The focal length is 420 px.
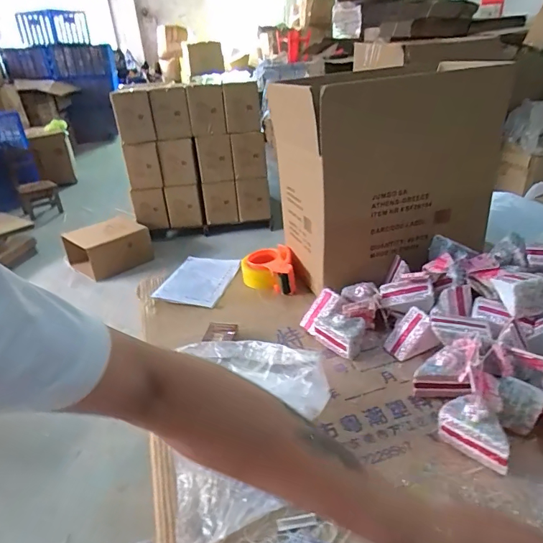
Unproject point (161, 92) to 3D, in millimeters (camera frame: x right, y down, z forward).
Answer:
(-680, -1105, 2620)

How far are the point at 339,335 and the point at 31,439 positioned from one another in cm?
118.7

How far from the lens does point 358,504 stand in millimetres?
323

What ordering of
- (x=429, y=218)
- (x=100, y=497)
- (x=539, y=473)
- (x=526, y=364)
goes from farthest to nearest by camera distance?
(x=100, y=497), (x=429, y=218), (x=526, y=364), (x=539, y=473)

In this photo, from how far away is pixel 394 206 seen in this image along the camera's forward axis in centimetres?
80.8

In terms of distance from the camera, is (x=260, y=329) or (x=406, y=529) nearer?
(x=406, y=529)

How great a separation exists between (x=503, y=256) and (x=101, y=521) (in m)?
1.305

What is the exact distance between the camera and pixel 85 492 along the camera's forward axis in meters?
1.310

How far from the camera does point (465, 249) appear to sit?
33.19 inches

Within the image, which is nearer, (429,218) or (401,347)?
(401,347)

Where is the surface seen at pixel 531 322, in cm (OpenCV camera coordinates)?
(41.9, 8.2, 68.6)

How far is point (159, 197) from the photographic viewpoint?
2852 millimetres

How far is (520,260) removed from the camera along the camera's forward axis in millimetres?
782

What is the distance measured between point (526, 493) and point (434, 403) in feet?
0.517

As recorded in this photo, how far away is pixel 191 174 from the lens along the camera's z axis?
2838mm

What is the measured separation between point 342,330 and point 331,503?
40.2cm

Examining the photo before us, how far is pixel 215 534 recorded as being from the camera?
478 mm

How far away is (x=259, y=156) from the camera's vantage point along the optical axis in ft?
9.216

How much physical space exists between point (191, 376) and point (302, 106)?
52.8 centimetres

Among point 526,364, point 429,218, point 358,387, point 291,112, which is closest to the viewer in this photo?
point 526,364

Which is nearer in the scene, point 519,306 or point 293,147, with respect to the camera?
point 519,306

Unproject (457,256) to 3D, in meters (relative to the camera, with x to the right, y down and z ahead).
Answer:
(0.363, -0.029, 0.830)

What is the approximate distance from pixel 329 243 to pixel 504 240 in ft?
1.079
